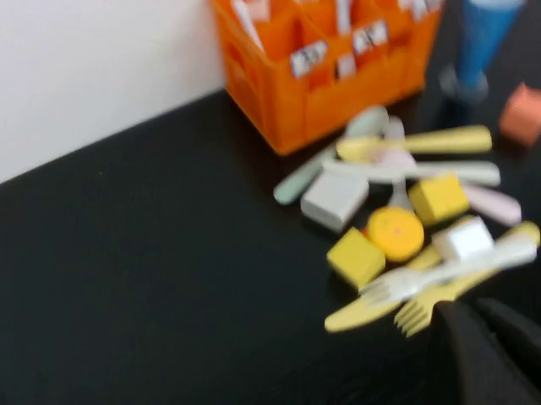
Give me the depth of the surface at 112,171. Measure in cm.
53.3 cm
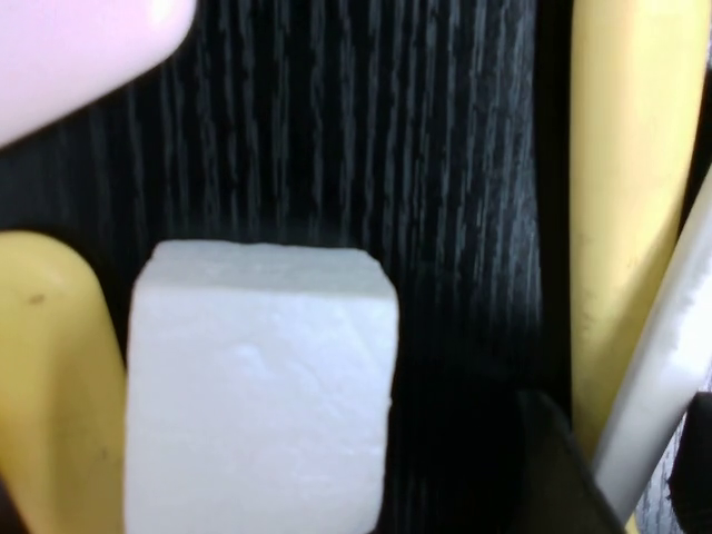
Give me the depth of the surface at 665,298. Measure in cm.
10.8 cm
